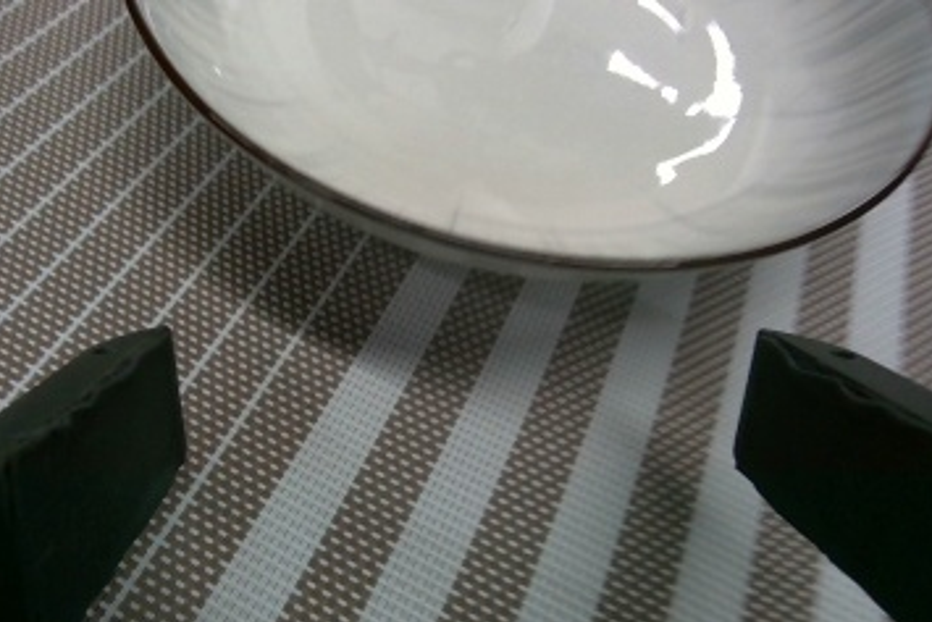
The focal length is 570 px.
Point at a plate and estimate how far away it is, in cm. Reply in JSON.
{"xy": [594, 137], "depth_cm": 13.4}
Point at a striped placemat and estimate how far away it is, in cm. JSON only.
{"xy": [458, 471], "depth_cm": 10.2}
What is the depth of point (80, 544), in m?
0.062
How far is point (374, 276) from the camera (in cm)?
11.9
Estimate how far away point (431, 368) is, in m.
0.111
